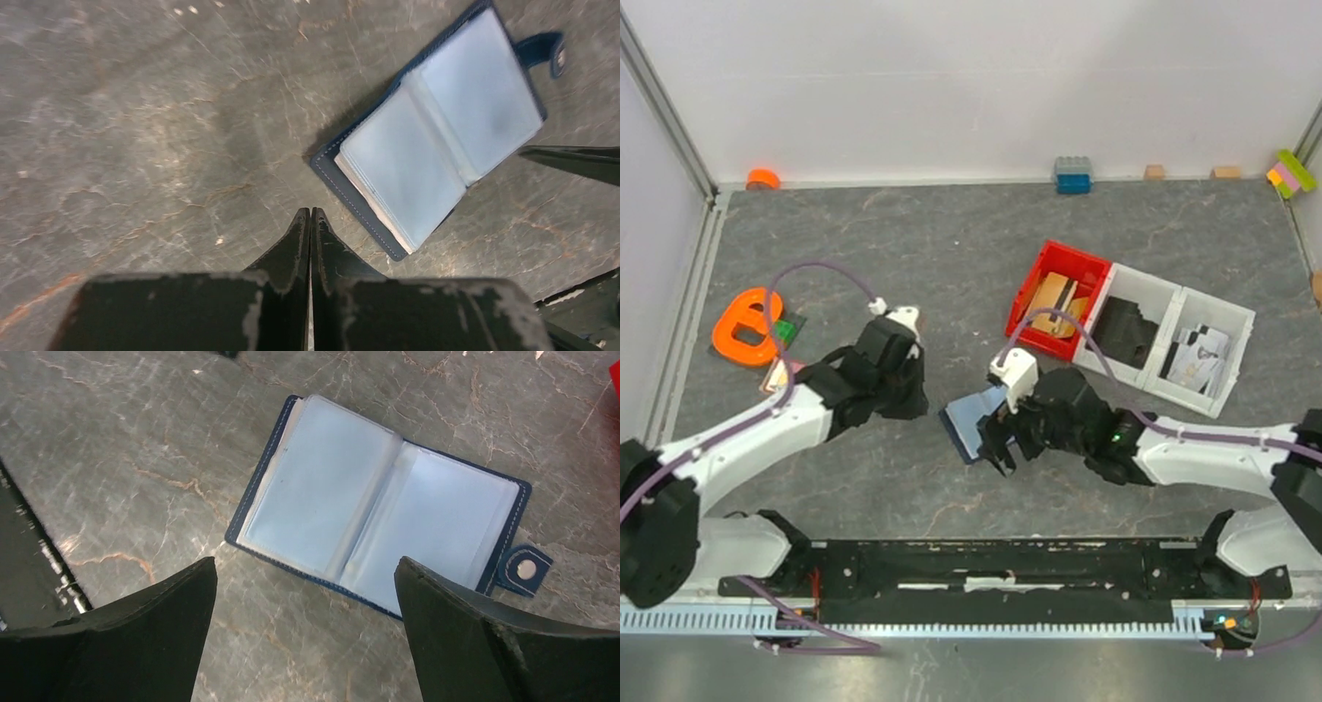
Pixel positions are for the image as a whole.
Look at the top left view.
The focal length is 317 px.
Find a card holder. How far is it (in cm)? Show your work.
Position in the image: (439, 140)
Edge pixels: (353, 213), (537, 33)
Span in the image = √((537 − 353)² + (213 − 33)²) = 257 px
True span ≈ 17.0 cm
Depth = focal length × true span ÷ span in the image = 317 × 17.0 ÷ 257 = 21.0 cm
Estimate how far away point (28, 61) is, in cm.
15.0
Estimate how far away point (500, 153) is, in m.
0.23
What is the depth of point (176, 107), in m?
0.17
